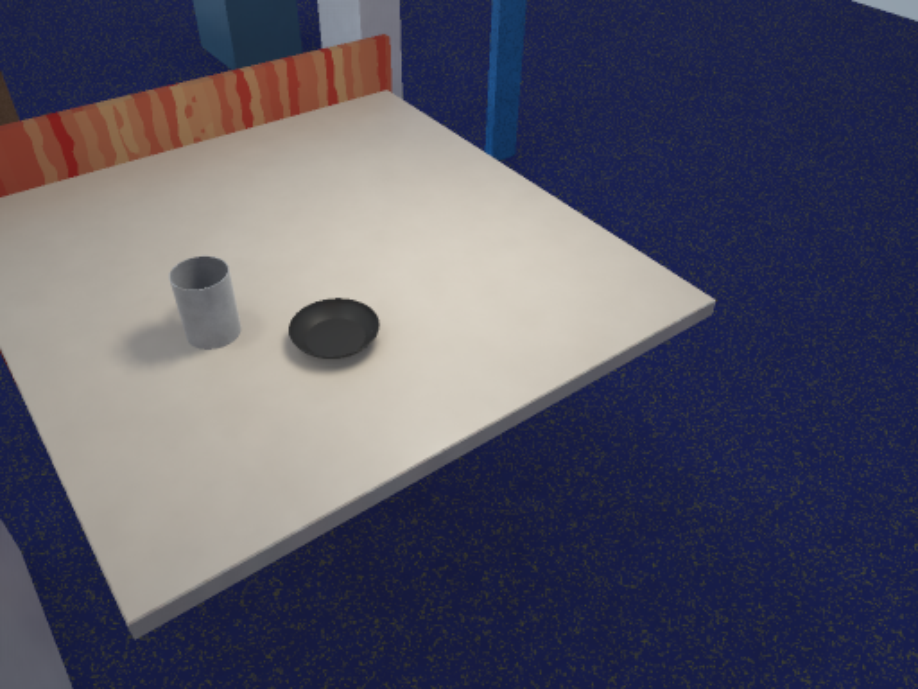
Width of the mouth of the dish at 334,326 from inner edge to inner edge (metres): 0.115
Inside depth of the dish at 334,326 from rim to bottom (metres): 0.019
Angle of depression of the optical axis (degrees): 42
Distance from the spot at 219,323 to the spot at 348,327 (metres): 0.166
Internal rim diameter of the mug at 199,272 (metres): 0.070
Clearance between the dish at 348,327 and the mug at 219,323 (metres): 0.069
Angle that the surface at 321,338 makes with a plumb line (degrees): 90
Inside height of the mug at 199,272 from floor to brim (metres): 0.094
